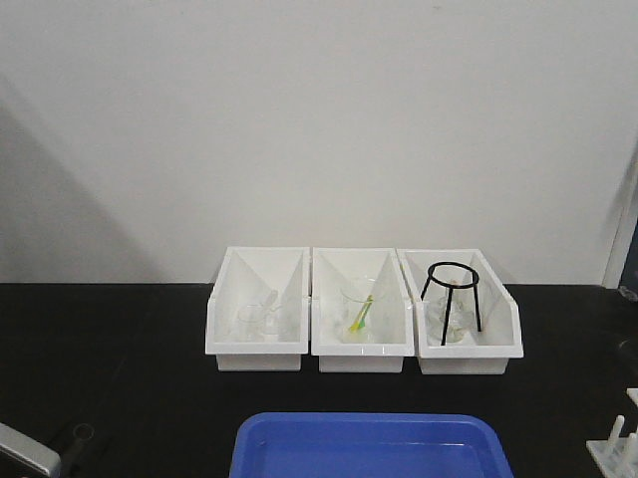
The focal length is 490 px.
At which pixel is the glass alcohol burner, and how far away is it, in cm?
(437, 294), 93.9 cm
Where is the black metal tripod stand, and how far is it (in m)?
(431, 268), 0.909 m
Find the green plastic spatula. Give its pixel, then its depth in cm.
(362, 325), 84.3 cm
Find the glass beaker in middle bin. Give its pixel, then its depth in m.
(360, 320), 0.837 m
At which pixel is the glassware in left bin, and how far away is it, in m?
(268, 324), 0.876 m
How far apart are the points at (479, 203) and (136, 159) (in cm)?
65.7
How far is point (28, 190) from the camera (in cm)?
93.1
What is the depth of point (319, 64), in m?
0.839
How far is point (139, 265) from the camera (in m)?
1.003
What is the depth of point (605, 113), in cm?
87.4
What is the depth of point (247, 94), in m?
0.860
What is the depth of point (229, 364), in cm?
76.5
